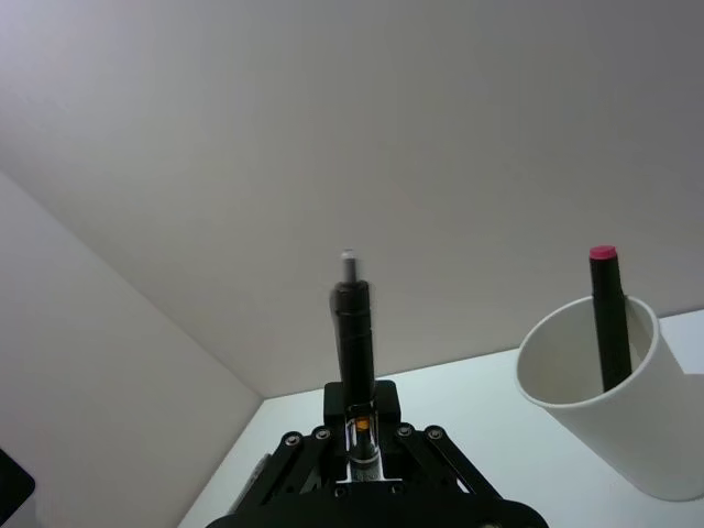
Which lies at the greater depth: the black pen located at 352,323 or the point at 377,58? It's the point at 377,58.
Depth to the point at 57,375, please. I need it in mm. Depth: 665mm.
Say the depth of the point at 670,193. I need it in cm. It's about 30.1cm away.
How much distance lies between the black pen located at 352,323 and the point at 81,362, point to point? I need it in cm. roughly 70.6cm
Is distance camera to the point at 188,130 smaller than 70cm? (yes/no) yes
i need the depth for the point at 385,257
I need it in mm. Estimated at 478mm.
